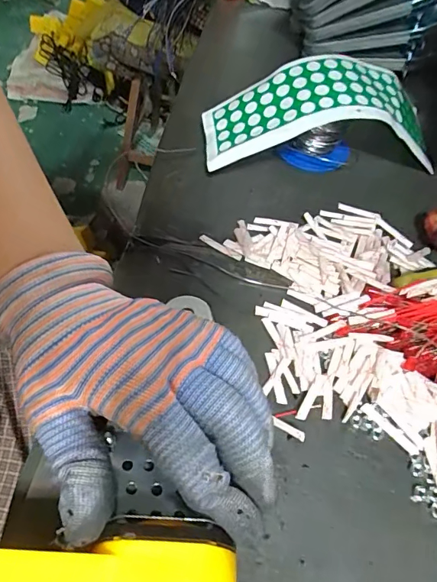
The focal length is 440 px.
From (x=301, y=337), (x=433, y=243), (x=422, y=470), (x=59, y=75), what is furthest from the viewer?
(x=59, y=75)

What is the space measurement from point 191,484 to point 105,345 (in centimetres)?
6.7

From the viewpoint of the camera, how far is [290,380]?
0.252 m

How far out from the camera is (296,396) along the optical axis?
0.250 m

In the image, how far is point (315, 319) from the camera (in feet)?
0.911

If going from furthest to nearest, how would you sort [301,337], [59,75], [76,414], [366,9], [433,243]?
[59,75], [366,9], [433,243], [301,337], [76,414]

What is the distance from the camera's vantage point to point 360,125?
32.7cm

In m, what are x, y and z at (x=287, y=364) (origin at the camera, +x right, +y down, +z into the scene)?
(0.040, 0.043, 0.255)

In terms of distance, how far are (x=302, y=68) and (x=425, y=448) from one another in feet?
0.890

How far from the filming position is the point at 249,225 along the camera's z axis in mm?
323

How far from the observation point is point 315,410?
0.243m

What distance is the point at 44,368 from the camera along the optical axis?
0.187 m

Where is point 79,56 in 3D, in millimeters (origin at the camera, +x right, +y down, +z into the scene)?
(-529, -886, 1673)

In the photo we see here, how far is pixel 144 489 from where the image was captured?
190mm

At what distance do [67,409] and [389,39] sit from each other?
448 millimetres

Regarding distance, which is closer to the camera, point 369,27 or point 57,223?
point 57,223

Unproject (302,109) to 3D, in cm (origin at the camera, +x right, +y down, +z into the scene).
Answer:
(5.9, -12.8, 31.7)

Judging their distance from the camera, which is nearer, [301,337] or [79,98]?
[301,337]

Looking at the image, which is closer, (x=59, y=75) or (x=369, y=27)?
(x=369, y=27)

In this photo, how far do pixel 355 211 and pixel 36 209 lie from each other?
0.747 feet

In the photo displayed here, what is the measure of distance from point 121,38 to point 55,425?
41.51 inches

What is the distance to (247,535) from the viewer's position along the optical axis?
0.168 m

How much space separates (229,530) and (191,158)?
0.281 m
